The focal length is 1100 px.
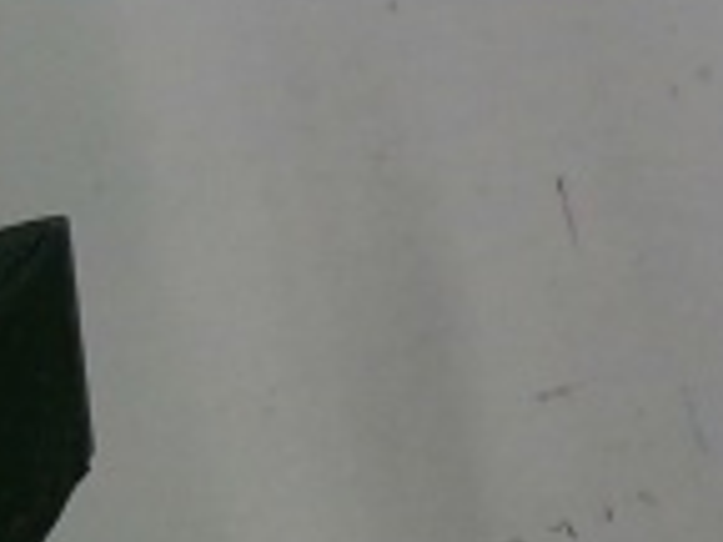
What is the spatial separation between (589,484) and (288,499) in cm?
6.2

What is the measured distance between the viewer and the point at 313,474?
227mm

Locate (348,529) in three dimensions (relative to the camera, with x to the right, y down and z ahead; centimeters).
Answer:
(-0.2, 5.2, 22.5)

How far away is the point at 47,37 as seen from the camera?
239mm

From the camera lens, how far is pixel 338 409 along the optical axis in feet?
0.75

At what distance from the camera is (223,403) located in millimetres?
229

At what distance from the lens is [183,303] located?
0.23 m

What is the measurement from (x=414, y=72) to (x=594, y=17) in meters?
0.04

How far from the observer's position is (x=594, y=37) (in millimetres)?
241

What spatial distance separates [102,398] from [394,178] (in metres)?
0.07

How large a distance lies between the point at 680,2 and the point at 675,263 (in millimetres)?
61

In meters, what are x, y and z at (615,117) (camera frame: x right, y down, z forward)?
(0.057, -0.034, 0.238)

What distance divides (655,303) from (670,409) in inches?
0.89

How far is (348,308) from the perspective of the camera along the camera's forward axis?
0.23m

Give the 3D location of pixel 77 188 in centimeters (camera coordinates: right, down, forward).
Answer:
(-5.9, -1.8, 23.4)

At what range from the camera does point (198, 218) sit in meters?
0.23

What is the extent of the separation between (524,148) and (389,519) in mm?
84

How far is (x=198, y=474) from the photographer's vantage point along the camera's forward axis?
227 mm
